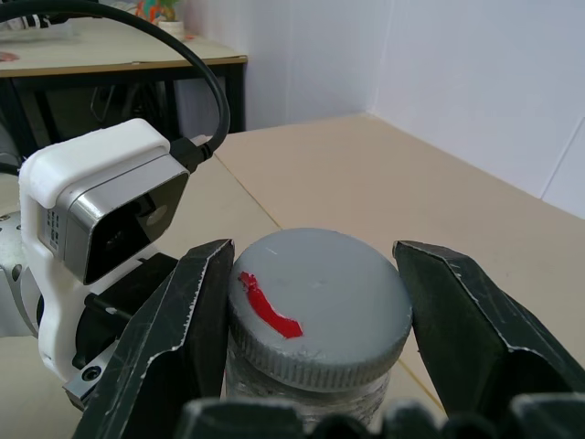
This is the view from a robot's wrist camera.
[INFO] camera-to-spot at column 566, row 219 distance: 53.7 cm
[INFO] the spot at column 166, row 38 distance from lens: 17.7 cm
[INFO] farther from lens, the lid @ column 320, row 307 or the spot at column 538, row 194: the spot at column 538, row 194
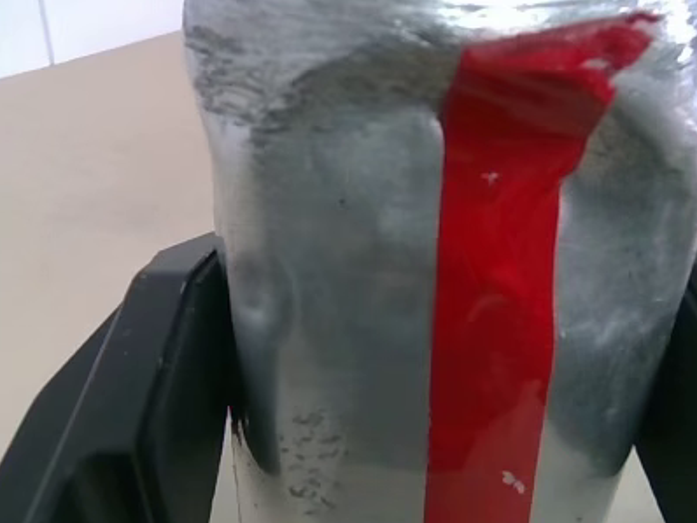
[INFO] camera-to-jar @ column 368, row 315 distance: 6.4 cm
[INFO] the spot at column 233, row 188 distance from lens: 6.5 cm
